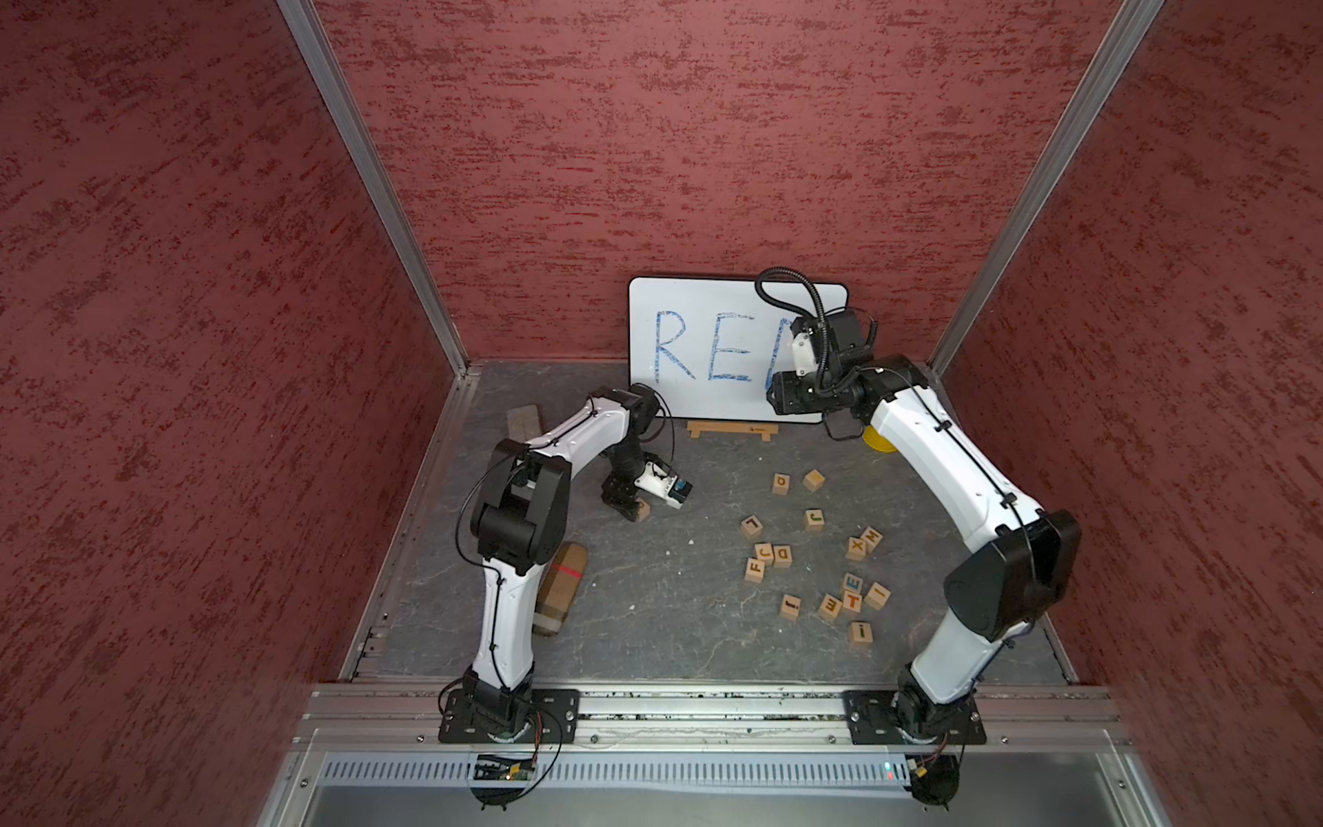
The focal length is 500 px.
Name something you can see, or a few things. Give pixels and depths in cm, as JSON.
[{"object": "wooden board stand", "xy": [766, 431], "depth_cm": 105.4}, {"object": "wooden block letter I red", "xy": [791, 606], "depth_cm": 84.0}, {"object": "wooden block letter L", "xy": [750, 527], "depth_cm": 92.8}, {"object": "aluminium front rail", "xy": [333, 718], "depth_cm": 77.4}, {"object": "wooden block letter D", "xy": [782, 556], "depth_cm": 89.6}, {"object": "wooden block letter i front", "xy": [860, 630], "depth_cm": 81.4}]
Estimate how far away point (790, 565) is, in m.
0.902
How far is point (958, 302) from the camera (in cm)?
113.2
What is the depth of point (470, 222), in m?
0.981
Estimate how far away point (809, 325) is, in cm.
66.5
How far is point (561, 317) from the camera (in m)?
1.167
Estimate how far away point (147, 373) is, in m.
0.531
